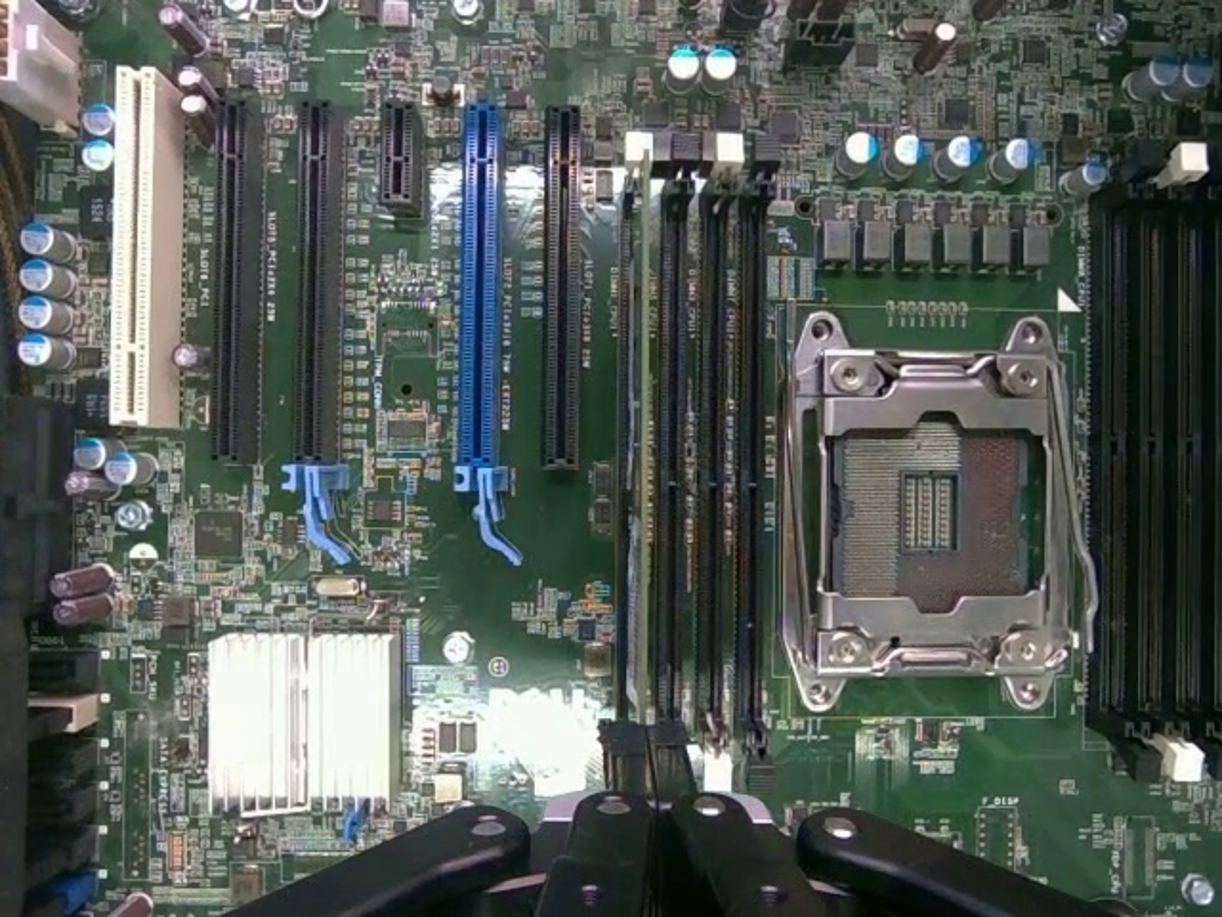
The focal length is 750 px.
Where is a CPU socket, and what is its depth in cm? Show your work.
Pixel: (936, 545)
Opposite edges: (937, 355), (940, 676)
Span in pixels = √((940 - 937)² + (676 - 355)²) = 321 px
Real span ≈ 8.2 cm
Distance = focal length · real span / span in pixels = 750 · 8.2 / 321 = 19.2 cm
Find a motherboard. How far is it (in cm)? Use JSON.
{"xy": [531, 373], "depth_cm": 19.4}
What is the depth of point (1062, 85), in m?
0.199
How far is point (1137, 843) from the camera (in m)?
0.198
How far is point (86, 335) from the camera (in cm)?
18.9
